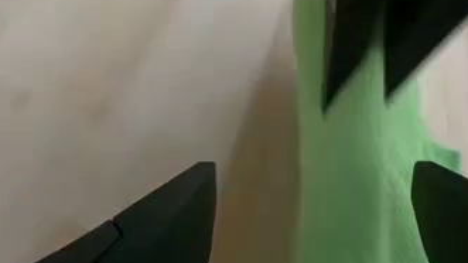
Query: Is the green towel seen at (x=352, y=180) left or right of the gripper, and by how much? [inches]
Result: Right by 0.4in.
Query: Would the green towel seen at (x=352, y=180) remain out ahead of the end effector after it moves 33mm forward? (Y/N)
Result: N.
